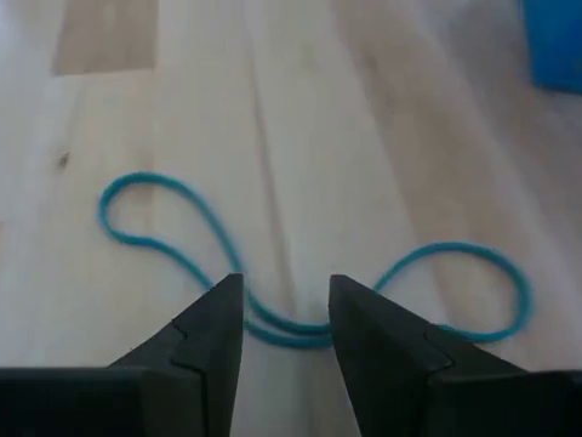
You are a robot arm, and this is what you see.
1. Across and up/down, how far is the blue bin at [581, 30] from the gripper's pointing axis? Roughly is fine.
Move the gripper 11 cm to the right and 7 cm up.
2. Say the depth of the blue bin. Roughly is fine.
14 cm from the camera.
